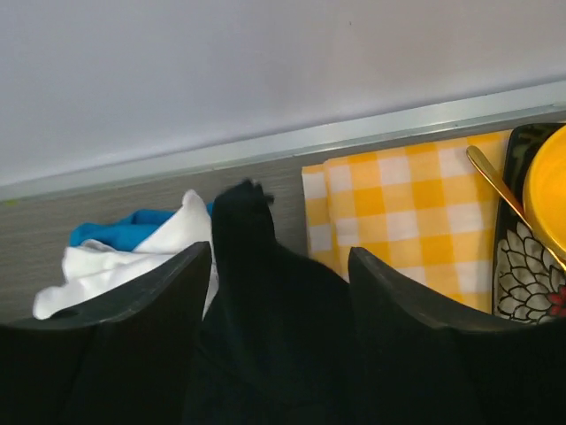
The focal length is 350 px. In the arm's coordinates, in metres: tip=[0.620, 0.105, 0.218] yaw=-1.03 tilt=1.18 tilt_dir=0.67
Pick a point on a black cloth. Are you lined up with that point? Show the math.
Black cloth: at (278, 356)
Spot straight below the gripper: (335, 286)
Offset right in the picture ≈ -0.048 m
Offset up in the picture ≈ -0.059 m
Picture right, in the arm's axes = (cos(yaw), sin(yaw)) = (cos(-1.03), sin(-1.03)) = (0.515, -0.857)
Picture up, in the arm's axes = (-sin(yaw), cos(yaw)) = (0.857, 0.515)
Move = offset right × picture right + offset up × picture up = -0.048 × (0.515, -0.857) + (-0.059) × (0.857, 0.515) = (-0.075, 0.011) m
Goal = tip + move = (0.620, 0.105) + (-0.075, 0.011) = (0.545, 0.116) m
Distance to move = √((-0.075)² + 0.011²) = 0.076 m
Lined up (within 0.02 m)? 0.076 ≥ 0.02, so no
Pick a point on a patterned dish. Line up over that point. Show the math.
Patterned dish: at (529, 288)
Spot straight below the gripper: (335, 286)
Offset right in the picture ≈ 0.150 m
Offset up in the picture ≈ -0.003 m
Picture right, in the arm's axes = (cos(yaw), sin(yaw)) = (cos(-1.03), sin(-1.03)) = (0.515, -0.857)
Picture up, in the arm's axes = (-sin(yaw), cos(yaw)) = (0.857, 0.515)
Move = offset right × picture right + offset up × picture up = 0.150 × (0.515, -0.857) + (-0.003) × (0.857, 0.515) = (0.075, -0.130) m
Goal = tip + move = (0.620, 0.105) + (0.075, -0.130) = (0.695, -0.025) m
Distance to move = √(0.075² + (-0.130)²) = 0.150 m
Lined up to begin with (within 0.02 m)? 0.150 ≥ 0.02, so no
